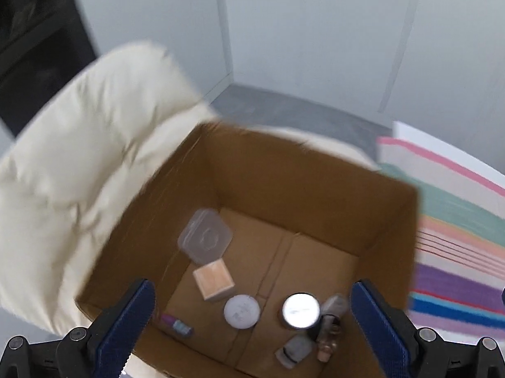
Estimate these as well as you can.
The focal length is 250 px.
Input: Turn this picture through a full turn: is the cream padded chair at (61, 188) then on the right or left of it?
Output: Left.
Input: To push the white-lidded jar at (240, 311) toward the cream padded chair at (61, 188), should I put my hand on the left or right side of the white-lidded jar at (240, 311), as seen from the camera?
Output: Right.
